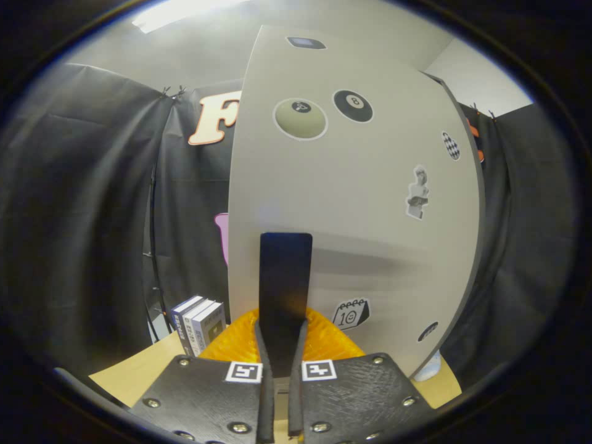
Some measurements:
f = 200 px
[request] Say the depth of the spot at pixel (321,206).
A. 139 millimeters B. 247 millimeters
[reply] A. 139 millimeters
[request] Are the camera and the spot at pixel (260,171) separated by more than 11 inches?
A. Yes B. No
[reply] B. No
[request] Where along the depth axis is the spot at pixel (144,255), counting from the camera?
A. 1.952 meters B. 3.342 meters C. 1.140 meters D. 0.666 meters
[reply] D. 0.666 meters
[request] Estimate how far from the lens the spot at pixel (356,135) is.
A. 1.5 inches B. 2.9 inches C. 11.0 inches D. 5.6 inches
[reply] D. 5.6 inches
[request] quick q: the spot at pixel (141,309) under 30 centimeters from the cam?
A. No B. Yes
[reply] A. No
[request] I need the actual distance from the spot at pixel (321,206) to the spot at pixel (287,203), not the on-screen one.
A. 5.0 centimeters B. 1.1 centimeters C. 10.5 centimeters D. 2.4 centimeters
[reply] D. 2.4 centimeters
